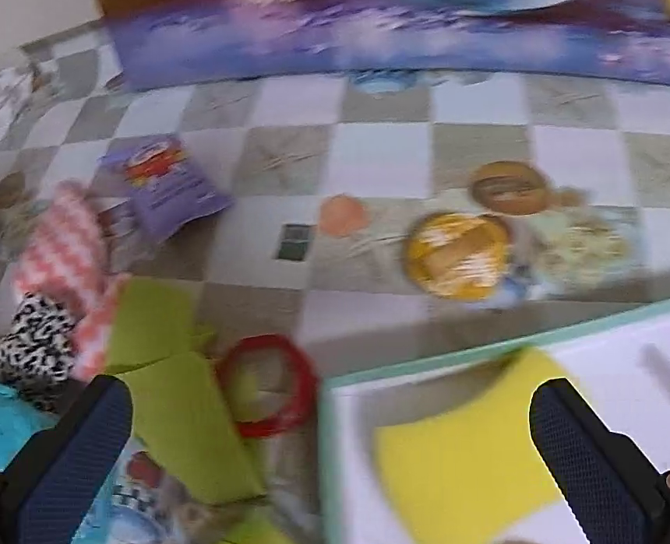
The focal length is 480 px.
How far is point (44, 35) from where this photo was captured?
402mm

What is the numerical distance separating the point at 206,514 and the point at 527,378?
0.176 metres

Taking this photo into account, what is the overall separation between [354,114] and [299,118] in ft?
0.132

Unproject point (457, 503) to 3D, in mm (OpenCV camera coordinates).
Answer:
(52, 99, 181)

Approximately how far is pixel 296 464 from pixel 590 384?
0.155 metres

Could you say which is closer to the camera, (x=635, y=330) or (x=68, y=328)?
(x=635, y=330)

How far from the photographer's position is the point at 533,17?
0.275m

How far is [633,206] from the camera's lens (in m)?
0.249

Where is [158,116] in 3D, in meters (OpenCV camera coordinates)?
(-0.148, -0.129, 0.367)

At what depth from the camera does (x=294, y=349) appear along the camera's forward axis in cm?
24.1

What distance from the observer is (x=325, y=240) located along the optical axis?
11.12 inches

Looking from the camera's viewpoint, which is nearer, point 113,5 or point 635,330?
point 635,330

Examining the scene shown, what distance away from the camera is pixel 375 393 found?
0.234 metres

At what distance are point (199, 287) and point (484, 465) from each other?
193 millimetres

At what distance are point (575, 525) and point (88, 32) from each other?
1.827 ft

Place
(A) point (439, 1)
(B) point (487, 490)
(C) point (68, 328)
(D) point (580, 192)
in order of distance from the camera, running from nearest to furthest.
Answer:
(B) point (487, 490)
(C) point (68, 328)
(D) point (580, 192)
(A) point (439, 1)

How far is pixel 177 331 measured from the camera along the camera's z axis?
24.8 centimetres

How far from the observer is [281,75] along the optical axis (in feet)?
1.166

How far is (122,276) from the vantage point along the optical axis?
255 mm

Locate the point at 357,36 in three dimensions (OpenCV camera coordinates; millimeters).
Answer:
(17, -170, 316)

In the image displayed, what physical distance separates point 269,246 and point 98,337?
116mm

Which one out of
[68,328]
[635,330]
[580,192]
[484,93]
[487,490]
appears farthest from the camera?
[484,93]
